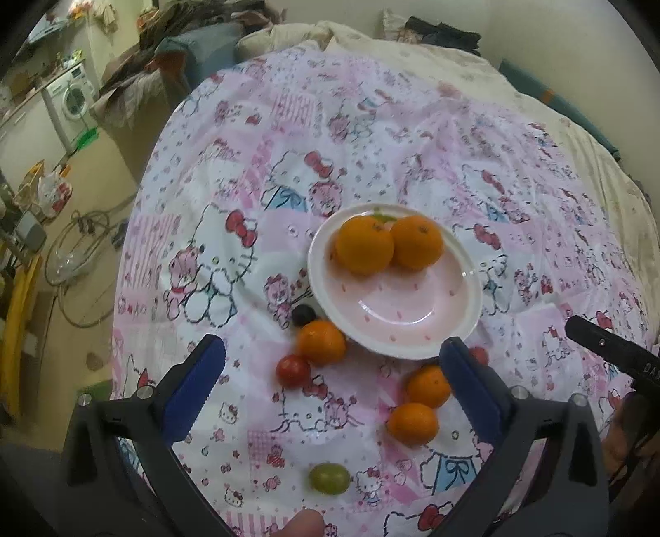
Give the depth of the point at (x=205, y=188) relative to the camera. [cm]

Roughly 28.1 centimetres

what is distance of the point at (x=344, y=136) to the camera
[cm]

Roughly 41.1 centimetres

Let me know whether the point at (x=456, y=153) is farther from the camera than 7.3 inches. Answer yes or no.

Yes

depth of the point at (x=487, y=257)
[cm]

Roughly 29.6 centimetres

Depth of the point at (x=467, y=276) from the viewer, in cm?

Roughly 27.1 centimetres

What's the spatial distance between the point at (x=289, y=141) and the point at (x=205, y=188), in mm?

Roughly 170 millimetres

